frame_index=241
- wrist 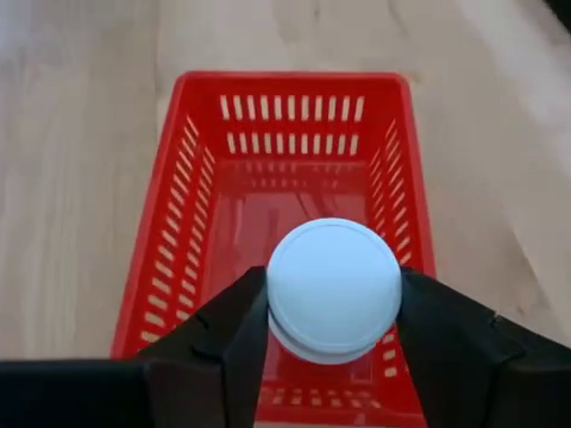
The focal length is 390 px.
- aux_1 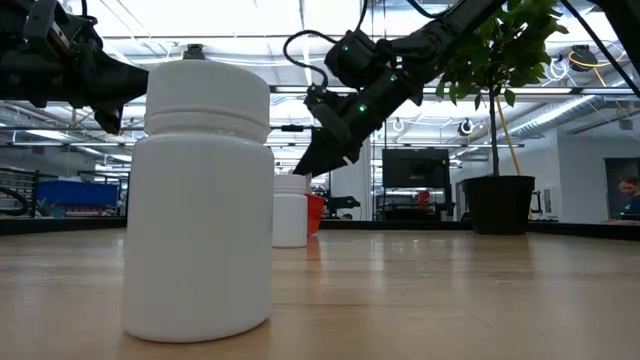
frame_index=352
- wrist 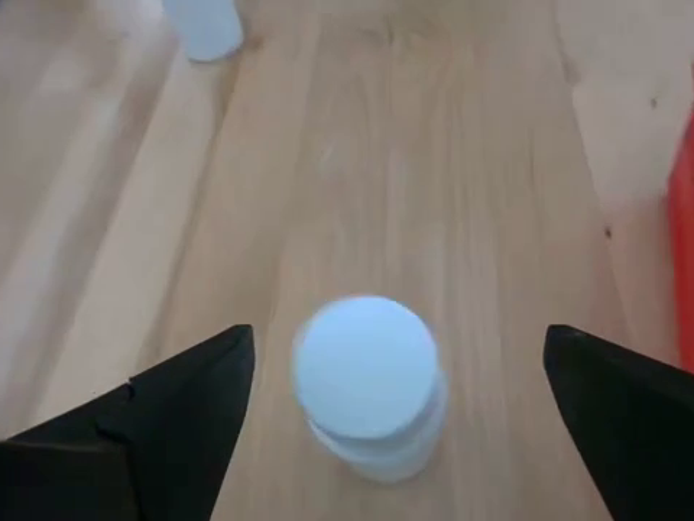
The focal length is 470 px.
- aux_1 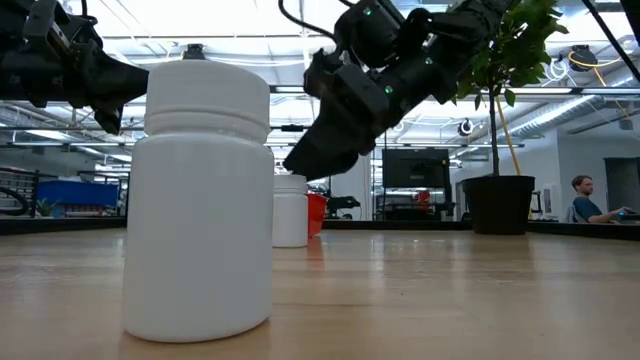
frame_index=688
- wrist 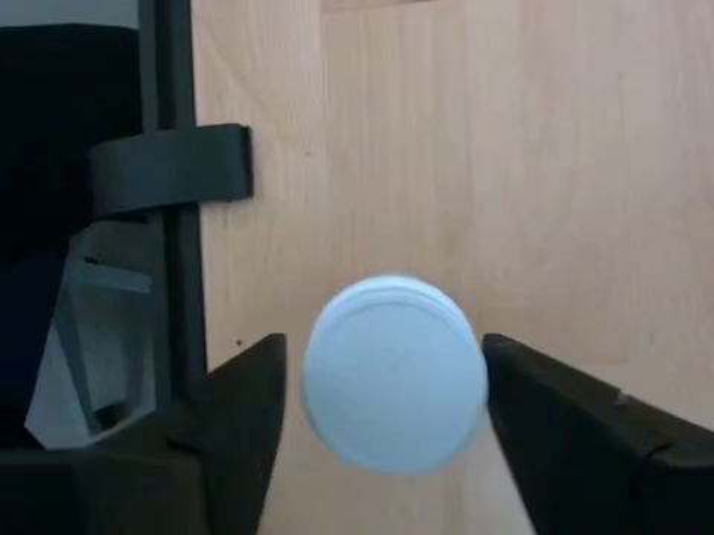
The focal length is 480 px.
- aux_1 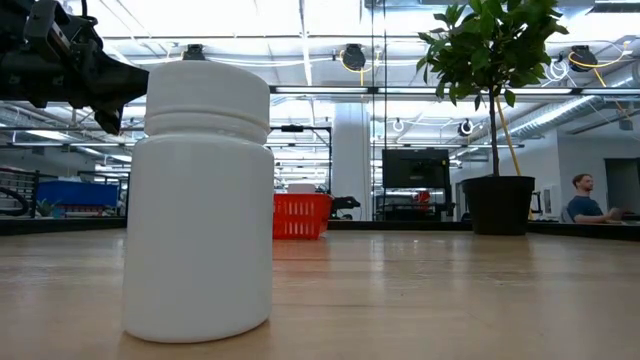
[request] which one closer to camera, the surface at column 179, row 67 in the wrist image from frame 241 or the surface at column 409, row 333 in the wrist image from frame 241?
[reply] The surface at column 409, row 333 in the wrist image from frame 241.
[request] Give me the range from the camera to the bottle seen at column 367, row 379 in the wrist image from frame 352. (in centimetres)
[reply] 11.1 centimetres.
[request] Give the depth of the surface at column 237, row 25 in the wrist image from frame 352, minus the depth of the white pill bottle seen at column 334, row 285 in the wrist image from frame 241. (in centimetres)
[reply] 20.0 centimetres.
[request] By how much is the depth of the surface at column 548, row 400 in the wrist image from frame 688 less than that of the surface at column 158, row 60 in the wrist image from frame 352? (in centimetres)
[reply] 23.2 centimetres.
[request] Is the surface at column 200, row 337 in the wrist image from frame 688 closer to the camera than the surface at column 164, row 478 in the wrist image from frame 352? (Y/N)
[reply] N.
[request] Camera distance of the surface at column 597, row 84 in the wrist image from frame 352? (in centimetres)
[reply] 23.8 centimetres.
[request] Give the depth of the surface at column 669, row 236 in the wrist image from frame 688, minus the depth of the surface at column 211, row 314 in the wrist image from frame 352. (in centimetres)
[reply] -3.9 centimetres.
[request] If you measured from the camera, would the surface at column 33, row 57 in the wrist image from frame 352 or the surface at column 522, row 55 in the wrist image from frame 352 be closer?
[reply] The surface at column 522, row 55 in the wrist image from frame 352.
